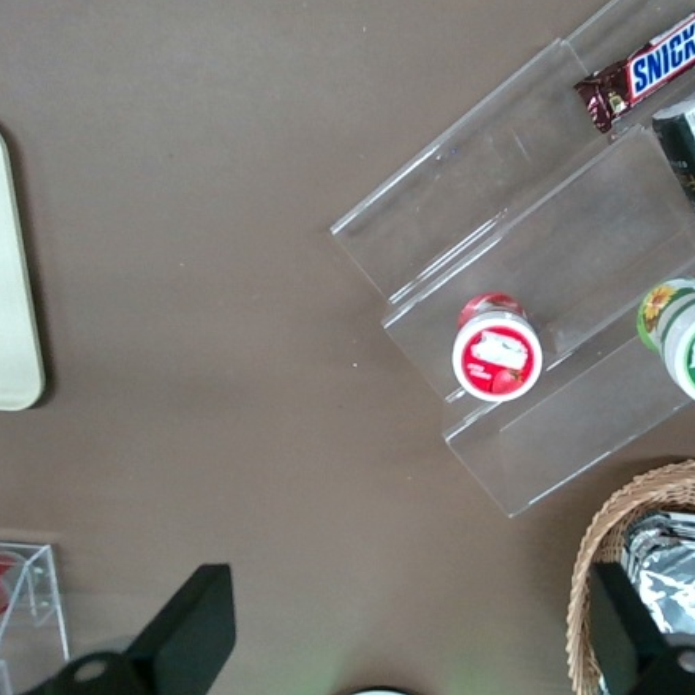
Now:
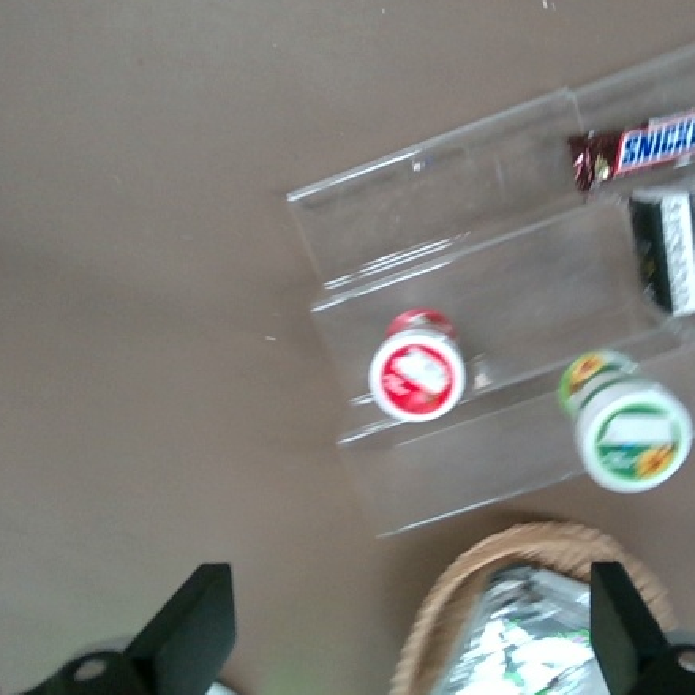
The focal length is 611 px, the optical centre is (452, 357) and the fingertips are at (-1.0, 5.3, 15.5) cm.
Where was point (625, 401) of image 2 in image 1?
out of view
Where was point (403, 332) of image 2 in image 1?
[472, 320]
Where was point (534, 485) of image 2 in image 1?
[643, 428]
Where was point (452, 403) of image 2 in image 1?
[538, 373]
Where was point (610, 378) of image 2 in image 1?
[683, 303]
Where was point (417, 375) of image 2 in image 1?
[497, 356]
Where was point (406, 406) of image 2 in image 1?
[496, 389]
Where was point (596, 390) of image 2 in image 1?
[672, 319]
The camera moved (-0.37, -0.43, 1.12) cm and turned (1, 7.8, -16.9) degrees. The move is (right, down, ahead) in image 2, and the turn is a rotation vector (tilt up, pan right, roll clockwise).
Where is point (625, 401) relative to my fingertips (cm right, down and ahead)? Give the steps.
Same point in image 1: out of view, so can't triangulate
Estimated depth ≈ 30.8 cm
Right of the camera = (x - centre x) · depth / focal length = (625 - 452) · 30.8 / 611 = 8.7 cm
Down from the camera = (y - centre y) · depth / focal length = (401 - 357) · 30.8 / 611 = 2.2 cm
From the fingertips = (right, down, depth) - fingertips = (8.7, 2.2, 30.8) - (-1.0, 5.3, 15.5) = (9.7, -3.1, 15.3) cm
If I closed now, would that point be between the fingertips? no
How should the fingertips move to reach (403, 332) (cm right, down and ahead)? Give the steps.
Same point in image 1: (472, 320)
Lens distortion: small
With the camera's turn undone = (472, 320) rotated by (-1, -7.8, 16.9) degrees = (398, 326)
Shift in y = 326 - 332 = -6 px, too small to triangulate
Estimated depth ≈ 36.8 cm
Right of the camera = (x - centre x) · depth / focal length = (403 - 452) · 36.8 / 611 = -3.0 cm
Down from the camera = (y - centre y) · depth / focal length = (332 - 357) · 36.8 / 611 = -1.5 cm
From the fingertips = (right, down, depth) - fingertips = (-3.0, -1.5, 36.8) - (-1.0, 5.3, 15.5) = (-2.0, -6.8, 21.3) cm
If I closed now, would that point be between the fingertips? no
